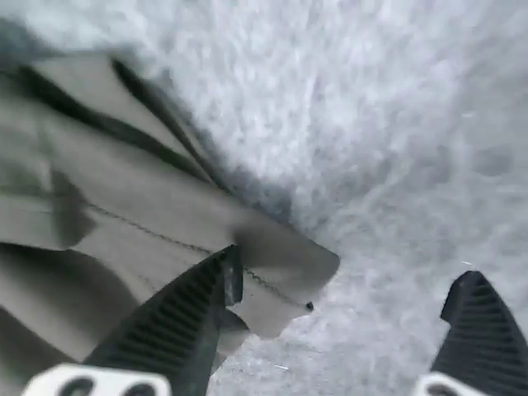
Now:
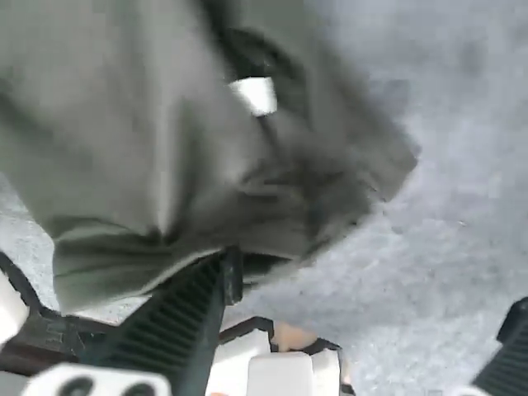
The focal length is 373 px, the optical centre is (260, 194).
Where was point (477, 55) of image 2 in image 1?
[287, 215]
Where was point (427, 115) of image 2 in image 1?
hidden
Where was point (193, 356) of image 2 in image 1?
on the gripper
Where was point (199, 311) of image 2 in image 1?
on the gripper
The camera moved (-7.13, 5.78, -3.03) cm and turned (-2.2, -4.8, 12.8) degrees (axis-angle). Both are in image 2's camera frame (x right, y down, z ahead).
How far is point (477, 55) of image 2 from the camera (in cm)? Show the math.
Same point in image 1: (287, 215)
Lens distortion: small
Corrected for the turn = (287, 215) rotated by (2.2, 4.8, -12.8) degrees = (321, 191)
Shift in x = 321 - 477 = -156 px
Pixels from centre = 321 - 260 = 61 px
Depth = (focal length * move right - pixels from centre * move ahead) / shift = (373 * (-7.13) - 61 * (-3.03)) / (-156) = (-2659.49 - (-184.83)) / (-156) = -2474.66 / (-156) = 15.9 cm
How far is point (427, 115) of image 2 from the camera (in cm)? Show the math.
Same point in image 1: hidden, so can't triangulate
Depth by eye: about 17.5 cm
